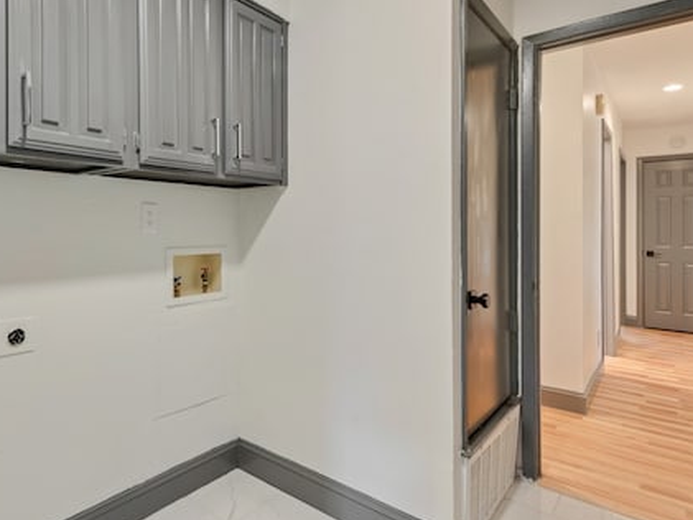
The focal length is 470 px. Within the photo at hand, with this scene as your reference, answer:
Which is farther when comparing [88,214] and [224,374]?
[224,374]

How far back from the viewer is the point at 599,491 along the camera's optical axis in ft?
8.16

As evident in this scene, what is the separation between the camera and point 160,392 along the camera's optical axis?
2.02 meters

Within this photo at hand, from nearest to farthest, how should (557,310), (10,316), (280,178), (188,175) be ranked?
1. (10,316)
2. (188,175)
3. (280,178)
4. (557,310)

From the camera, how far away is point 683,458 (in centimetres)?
291

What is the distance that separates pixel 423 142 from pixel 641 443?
2452 mm

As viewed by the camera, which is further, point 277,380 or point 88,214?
point 277,380

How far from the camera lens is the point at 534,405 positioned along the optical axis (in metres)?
2.53

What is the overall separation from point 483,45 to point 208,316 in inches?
68.4

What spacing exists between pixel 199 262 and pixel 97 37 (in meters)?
1.12

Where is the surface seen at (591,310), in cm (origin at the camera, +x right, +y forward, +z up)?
(184, 383, -37)

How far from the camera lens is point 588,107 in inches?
143

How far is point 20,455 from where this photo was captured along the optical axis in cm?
155

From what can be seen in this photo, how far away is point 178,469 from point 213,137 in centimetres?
150

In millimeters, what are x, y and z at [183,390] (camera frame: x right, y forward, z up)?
(-764, 2124, -604)

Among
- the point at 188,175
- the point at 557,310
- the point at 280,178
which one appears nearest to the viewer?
the point at 188,175

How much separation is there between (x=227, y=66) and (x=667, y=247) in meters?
6.49

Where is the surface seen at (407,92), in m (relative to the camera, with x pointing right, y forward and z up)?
(0.23, 1.83, 0.66)

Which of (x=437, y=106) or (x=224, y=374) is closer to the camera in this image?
(x=437, y=106)

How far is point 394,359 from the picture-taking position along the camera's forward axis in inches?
75.9

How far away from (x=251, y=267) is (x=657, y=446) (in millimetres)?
2614

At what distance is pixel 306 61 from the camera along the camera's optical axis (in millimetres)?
2101

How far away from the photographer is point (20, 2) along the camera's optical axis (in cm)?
119
